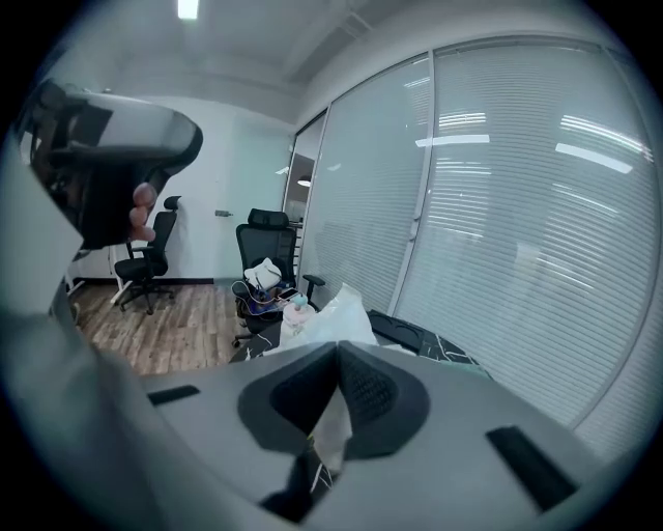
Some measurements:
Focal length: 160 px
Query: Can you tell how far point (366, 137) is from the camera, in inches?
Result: 35 in
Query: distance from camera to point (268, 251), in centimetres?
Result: 128 cm
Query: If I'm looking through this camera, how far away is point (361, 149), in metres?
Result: 0.93 m
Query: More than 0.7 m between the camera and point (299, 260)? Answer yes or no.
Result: yes
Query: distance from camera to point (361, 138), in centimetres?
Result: 92 cm
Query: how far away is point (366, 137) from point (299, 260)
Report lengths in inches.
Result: 49 in
